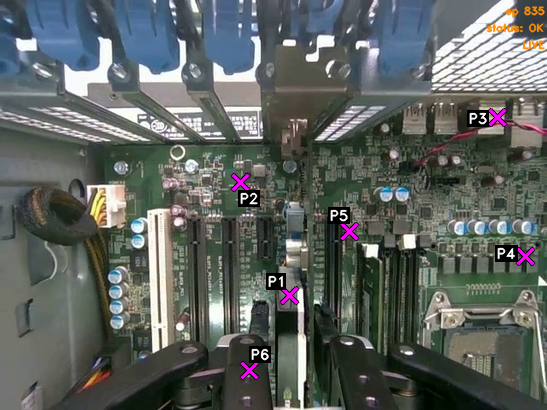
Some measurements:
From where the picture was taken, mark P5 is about 20.3 cm away.
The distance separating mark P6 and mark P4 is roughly 19.8 cm.
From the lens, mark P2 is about 20.2 cm away.
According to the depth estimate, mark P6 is 8.7 cm from the camera.
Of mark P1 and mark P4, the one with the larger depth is mark P4.
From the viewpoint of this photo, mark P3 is 17.4 cm away.
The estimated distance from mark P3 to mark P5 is 9.9 cm.
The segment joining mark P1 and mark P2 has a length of 8.8 cm.
